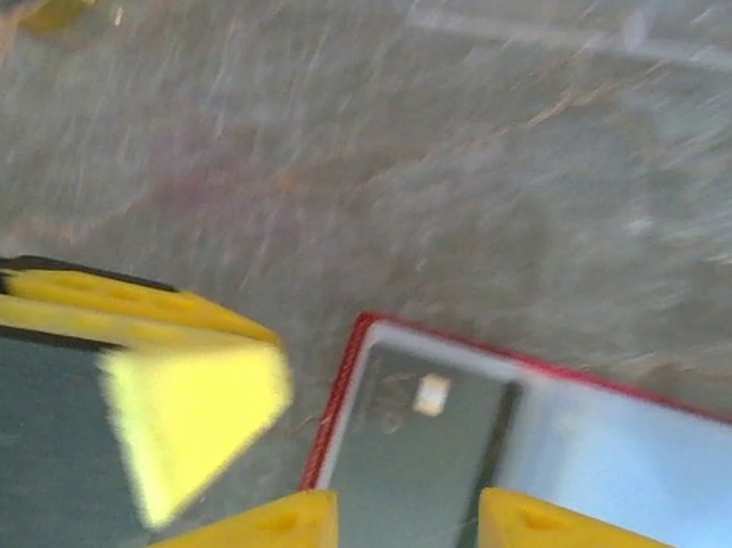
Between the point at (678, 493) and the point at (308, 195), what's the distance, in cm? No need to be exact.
Just about 17 cm.
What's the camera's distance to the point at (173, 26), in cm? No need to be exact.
About 36 cm from the camera.
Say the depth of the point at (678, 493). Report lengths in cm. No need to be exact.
15 cm, roughly.
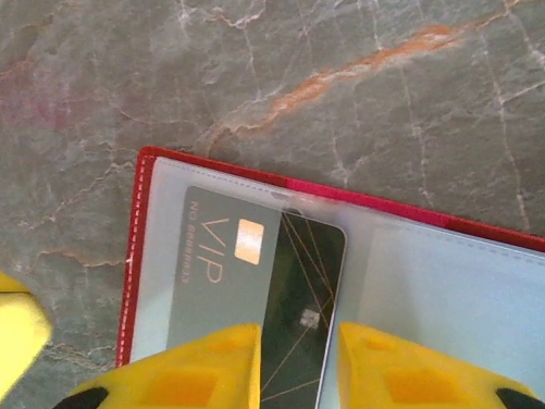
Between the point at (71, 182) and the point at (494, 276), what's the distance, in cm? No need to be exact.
Just about 16 cm.
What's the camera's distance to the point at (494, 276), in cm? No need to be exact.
About 9 cm from the camera.
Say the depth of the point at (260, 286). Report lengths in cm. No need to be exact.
12 cm, roughly.
